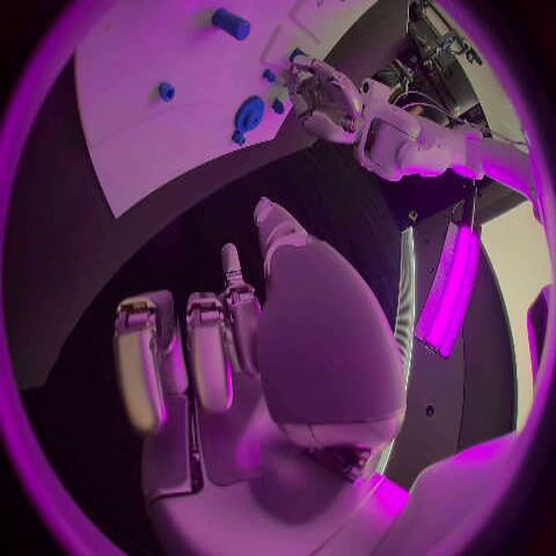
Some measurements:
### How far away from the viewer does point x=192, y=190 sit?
Maybe 0.299 m.

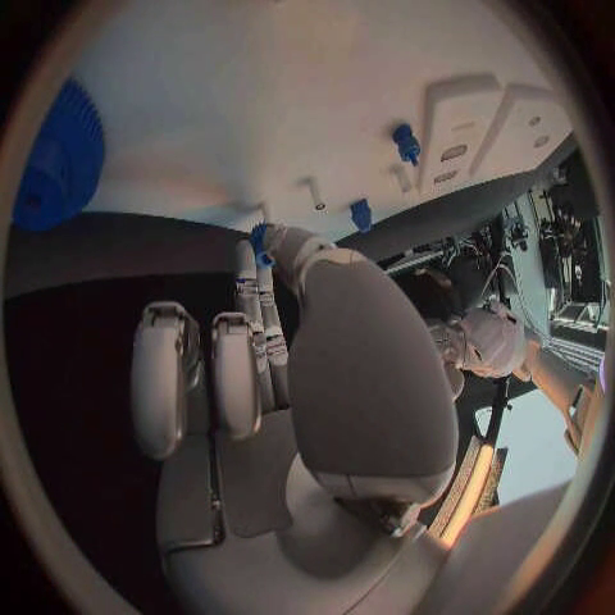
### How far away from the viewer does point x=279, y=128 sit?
Maybe 0.069 m.

